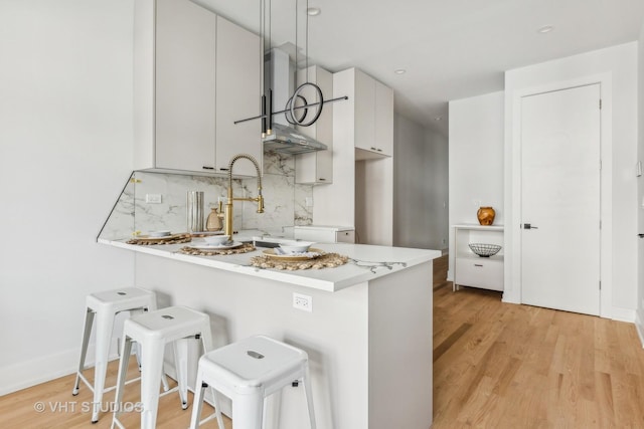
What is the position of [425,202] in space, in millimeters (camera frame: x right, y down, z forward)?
(2016, -236, 6484)

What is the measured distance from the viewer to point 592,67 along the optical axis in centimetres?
329

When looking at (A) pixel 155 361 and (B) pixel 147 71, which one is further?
(B) pixel 147 71

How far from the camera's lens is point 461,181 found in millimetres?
4715

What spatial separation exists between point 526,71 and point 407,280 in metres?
3.44

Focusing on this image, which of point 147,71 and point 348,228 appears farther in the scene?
point 348,228

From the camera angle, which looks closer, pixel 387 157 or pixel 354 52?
pixel 354 52

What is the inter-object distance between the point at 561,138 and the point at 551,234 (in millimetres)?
1008

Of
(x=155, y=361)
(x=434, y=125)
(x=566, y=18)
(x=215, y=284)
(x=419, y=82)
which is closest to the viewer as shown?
(x=155, y=361)

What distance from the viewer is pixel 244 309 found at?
1658mm

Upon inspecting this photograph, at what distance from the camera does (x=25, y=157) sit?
202cm

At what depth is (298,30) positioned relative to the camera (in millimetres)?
2902

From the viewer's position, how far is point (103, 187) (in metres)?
2.35

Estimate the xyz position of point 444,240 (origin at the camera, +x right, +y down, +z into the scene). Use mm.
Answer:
(2660, 569, 7219)

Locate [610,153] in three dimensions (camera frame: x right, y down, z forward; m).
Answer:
(2.77, -0.59, 3.19)

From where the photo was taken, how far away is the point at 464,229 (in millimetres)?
4695

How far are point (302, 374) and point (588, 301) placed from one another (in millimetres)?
3489

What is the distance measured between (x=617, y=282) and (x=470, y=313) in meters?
1.38

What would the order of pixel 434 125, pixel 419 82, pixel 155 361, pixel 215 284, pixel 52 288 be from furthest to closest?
pixel 434 125
pixel 419 82
pixel 52 288
pixel 215 284
pixel 155 361

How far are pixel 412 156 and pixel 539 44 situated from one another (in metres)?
2.92

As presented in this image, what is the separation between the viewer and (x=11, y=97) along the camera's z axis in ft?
6.47

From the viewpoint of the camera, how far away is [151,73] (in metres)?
2.29

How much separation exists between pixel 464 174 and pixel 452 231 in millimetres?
850
